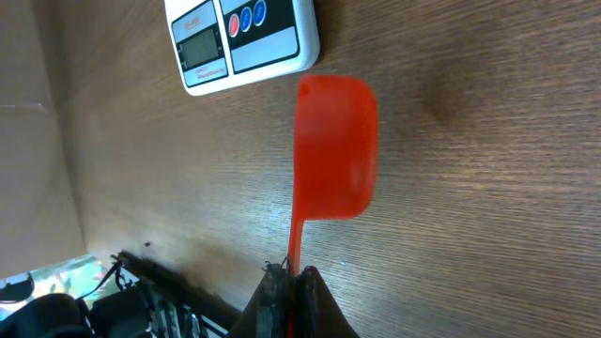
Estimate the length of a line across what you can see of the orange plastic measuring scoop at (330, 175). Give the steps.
True span ≈ 2.7 cm
Endpoints: (294, 174), (374, 178)
Span in the image = √((374 − 294)² + (178 − 174)²) = 80 px
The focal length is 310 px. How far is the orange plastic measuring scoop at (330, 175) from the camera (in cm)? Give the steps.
Distance from the camera = focal length × true span / span in the image = 310 × 2.7 / 80 = 10.5 cm
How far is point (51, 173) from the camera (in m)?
0.805
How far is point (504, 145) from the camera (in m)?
0.130
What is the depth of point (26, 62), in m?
0.756
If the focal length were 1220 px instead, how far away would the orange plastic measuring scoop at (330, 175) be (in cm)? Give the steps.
Distance from the camera = focal length × true span / span in the image = 1220 × 2.7 / 80 = 41.2 cm
